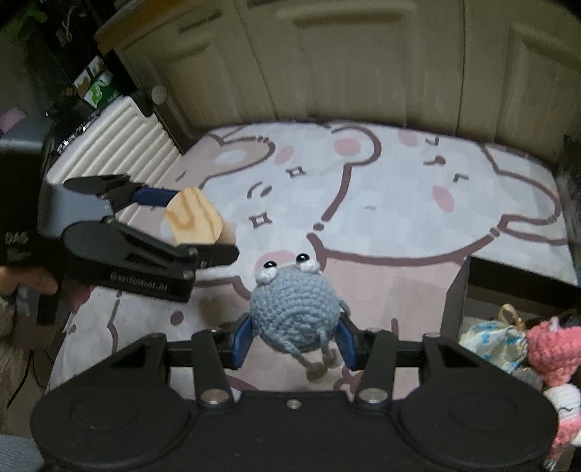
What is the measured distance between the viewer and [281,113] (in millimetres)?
494

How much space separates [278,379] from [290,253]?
145 millimetres

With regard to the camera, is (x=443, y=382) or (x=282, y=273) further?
(x=282, y=273)

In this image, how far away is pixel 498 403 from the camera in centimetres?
4.3

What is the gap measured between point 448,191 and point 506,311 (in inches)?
7.51

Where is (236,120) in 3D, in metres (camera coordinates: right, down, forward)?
(-0.135, -0.295, 0.545)

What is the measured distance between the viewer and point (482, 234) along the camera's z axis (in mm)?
271

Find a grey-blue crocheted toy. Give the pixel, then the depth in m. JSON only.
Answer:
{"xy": [294, 312], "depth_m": 0.114}

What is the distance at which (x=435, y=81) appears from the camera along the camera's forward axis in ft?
1.022

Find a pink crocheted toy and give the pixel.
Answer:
(552,349)

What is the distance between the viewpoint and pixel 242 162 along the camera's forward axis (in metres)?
0.454

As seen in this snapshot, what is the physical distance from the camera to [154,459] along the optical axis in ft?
0.108

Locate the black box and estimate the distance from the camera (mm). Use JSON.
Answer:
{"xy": [458, 301], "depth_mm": 191}

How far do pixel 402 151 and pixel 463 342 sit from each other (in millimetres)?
301

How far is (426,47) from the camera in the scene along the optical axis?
27.2 centimetres

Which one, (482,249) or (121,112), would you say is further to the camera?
(121,112)

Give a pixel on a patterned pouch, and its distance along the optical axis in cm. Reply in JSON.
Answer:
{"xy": [490, 341], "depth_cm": 16.8}

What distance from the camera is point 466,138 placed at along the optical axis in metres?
0.369

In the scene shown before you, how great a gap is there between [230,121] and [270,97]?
0.132 m

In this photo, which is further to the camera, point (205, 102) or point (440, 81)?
point (205, 102)

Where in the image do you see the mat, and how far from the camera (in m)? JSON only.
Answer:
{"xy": [363, 188], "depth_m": 0.350}

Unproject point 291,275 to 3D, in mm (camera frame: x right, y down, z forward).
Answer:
(-2, 11, 125)

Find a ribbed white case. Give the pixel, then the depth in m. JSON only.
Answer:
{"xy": [120, 141], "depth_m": 0.413}
